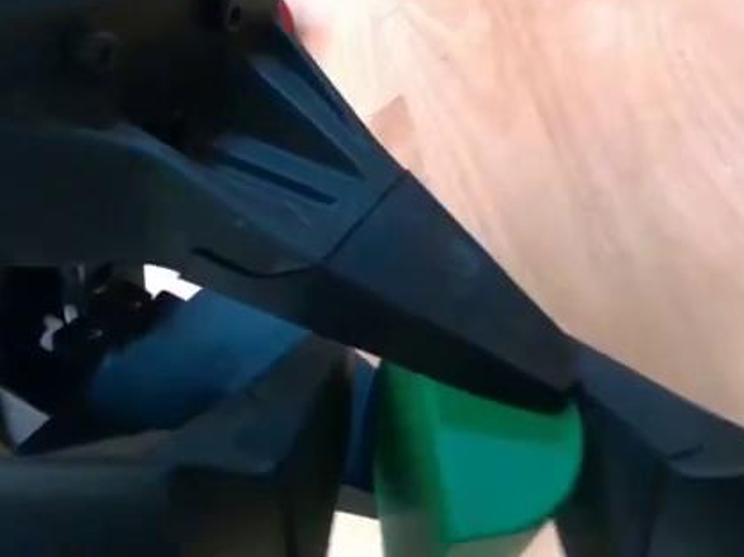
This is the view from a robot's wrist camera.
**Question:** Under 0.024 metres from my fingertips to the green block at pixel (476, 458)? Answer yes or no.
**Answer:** No.

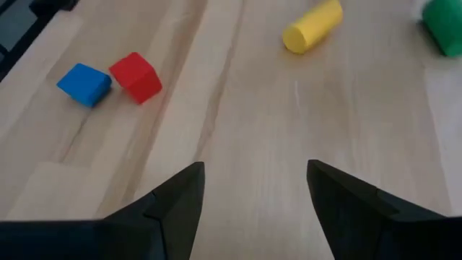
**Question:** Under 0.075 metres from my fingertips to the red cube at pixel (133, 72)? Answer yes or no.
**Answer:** No.

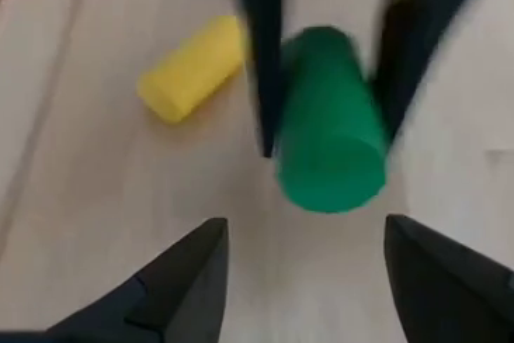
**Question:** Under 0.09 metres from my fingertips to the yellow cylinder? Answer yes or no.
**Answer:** No.

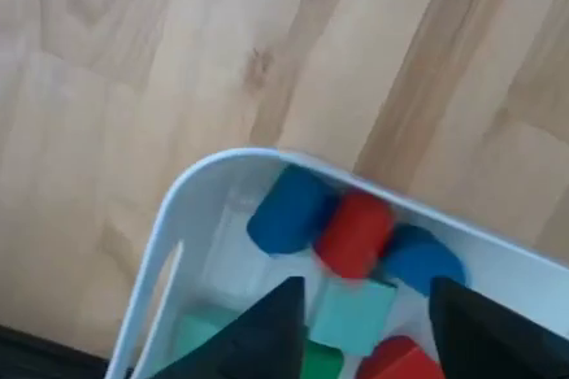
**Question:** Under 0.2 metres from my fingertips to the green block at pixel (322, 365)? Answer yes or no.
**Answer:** Yes.

